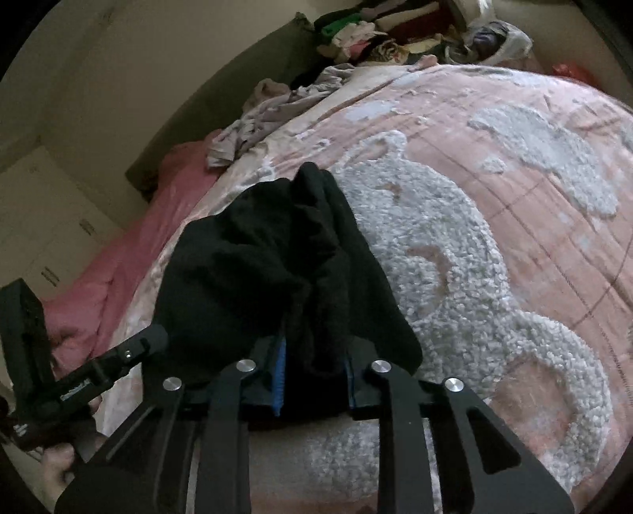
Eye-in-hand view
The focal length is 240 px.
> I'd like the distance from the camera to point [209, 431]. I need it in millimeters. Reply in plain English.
The distance between the lens and point [209, 431] is 47 mm.
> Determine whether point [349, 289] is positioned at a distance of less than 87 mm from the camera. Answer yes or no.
No
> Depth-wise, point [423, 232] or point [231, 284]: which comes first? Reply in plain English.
In this photo, of point [423, 232] and point [231, 284], the one closer to the camera is point [423, 232].
